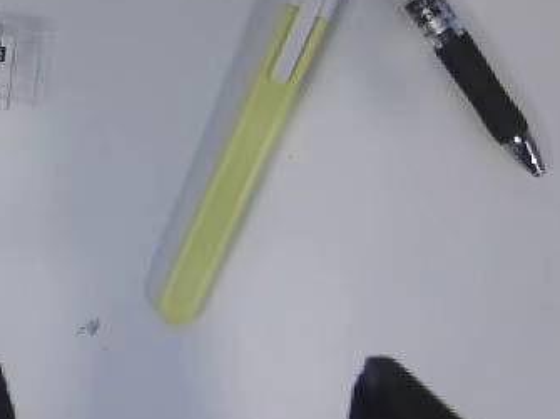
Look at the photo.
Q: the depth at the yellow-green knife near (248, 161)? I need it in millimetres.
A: 280 millimetres
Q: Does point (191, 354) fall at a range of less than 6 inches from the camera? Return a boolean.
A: False
